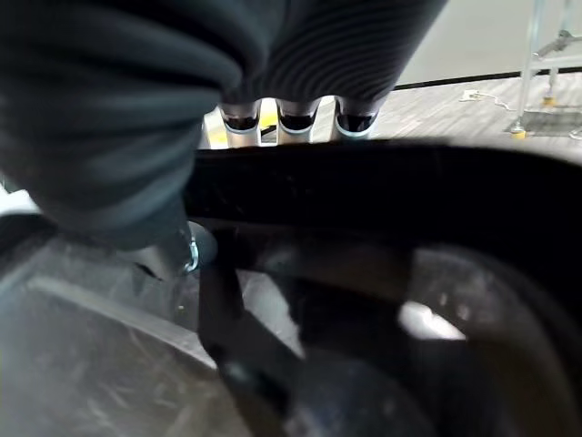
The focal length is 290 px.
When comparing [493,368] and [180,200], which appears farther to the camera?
[493,368]

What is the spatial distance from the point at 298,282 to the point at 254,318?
0.03 m

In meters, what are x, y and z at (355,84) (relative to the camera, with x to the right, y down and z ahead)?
(0.021, -0.041, 0.079)

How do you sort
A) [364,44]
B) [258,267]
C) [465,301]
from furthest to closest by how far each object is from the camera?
[258,267] → [465,301] → [364,44]

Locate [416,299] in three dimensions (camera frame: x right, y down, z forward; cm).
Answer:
(5.8, 2.8, 12.1)

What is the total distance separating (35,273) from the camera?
191 millimetres

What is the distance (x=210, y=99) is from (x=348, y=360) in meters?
0.10

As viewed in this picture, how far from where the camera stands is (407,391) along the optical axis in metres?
0.10

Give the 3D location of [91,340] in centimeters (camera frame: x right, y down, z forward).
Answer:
(-9.4, 5.5, 14.6)

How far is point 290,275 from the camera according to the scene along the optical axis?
14.1 cm

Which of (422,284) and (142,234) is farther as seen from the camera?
(422,284)

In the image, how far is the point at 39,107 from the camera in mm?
44

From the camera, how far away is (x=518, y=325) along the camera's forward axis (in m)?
0.10

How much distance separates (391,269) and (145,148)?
0.11 metres

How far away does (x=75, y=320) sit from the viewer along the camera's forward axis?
0.16m

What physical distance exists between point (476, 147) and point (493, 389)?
8.2 cm

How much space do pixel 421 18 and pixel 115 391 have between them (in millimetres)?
165

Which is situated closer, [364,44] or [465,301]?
[364,44]

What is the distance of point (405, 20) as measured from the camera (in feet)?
0.20

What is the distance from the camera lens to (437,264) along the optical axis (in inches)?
4.91

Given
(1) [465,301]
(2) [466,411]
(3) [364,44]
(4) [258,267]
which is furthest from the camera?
(4) [258,267]

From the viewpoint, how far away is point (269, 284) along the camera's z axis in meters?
0.14

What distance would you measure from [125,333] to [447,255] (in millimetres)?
156
